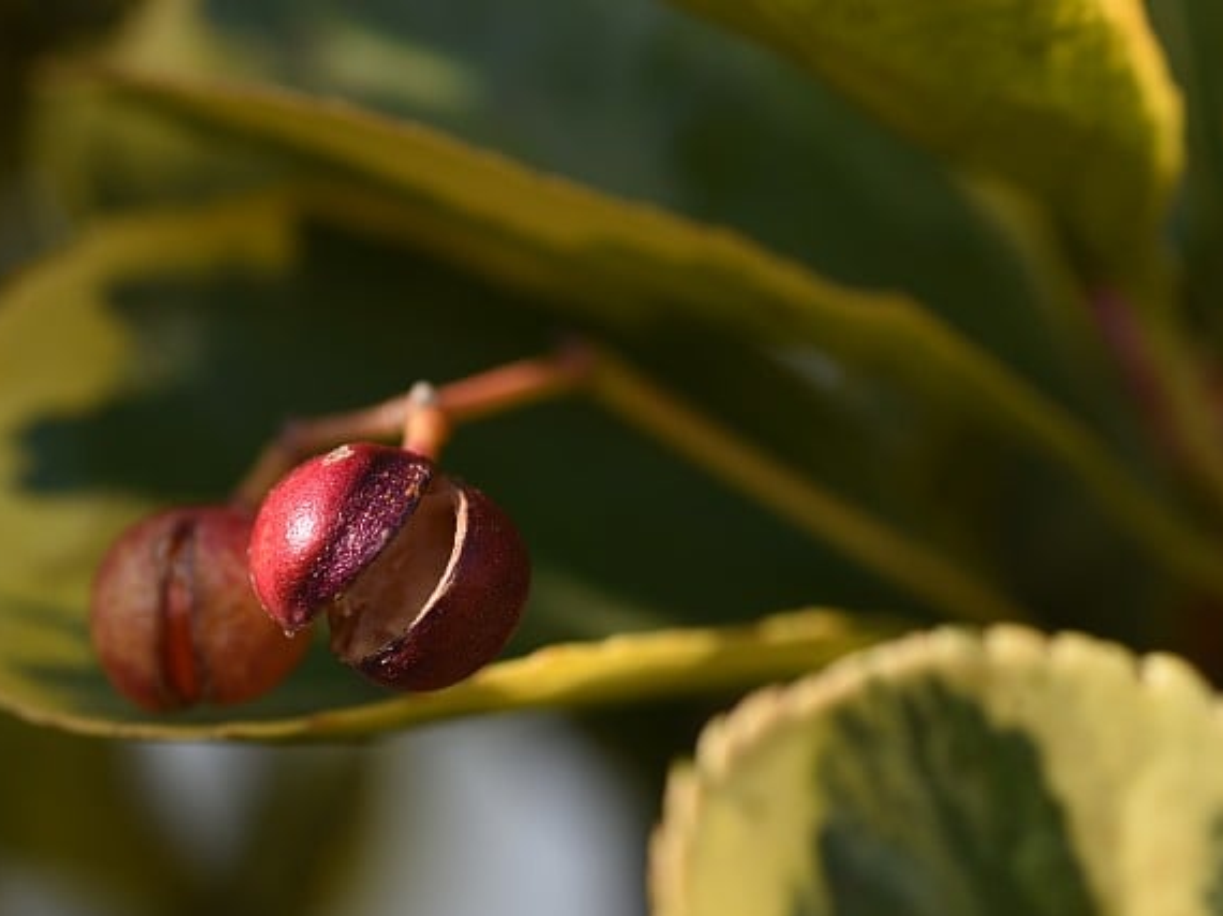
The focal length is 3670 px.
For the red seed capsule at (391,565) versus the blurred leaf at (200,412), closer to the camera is the red seed capsule.
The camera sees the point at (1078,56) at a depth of 0.109 m.
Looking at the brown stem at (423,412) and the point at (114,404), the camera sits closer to the brown stem at (423,412).
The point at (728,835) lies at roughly 0.104 m from the camera.
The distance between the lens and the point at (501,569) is 0.103 m.
